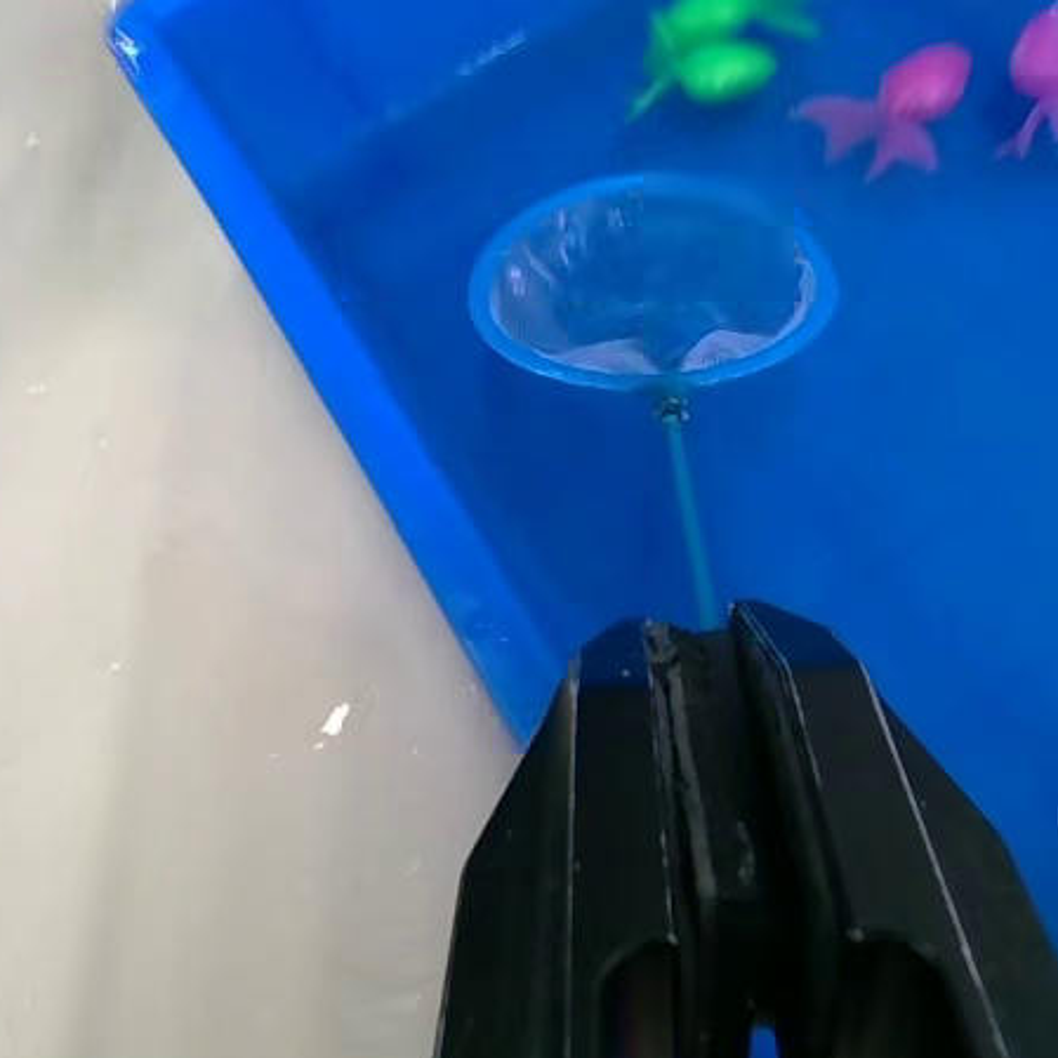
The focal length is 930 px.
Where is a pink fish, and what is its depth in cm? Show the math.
Location: (922, 83)
Endpoints: (826, 155), (963, 92)
Span in pixels = sqrt((963 - 826)^2 + (155 - 92)^2) = 151 px
Real span ≈ 3.5 cm
Depth = focal length * real span / span in pixels = 930 * 3.5 / 151 = 21.6 cm
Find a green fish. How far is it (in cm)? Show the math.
Location: (719, 71)
Endpoints: (650, 85), (775, 62)
Span in pixels = sqrt((775 - 650)^2 + (85 - 62)^2) = 127 px
Real span ≈ 3.3 cm
Depth = focal length * real span / span in pixels = 930 * 3.3 / 127 = 24.2 cm
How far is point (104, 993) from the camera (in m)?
0.195
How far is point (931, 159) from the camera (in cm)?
21.9
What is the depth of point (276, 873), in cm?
19.9
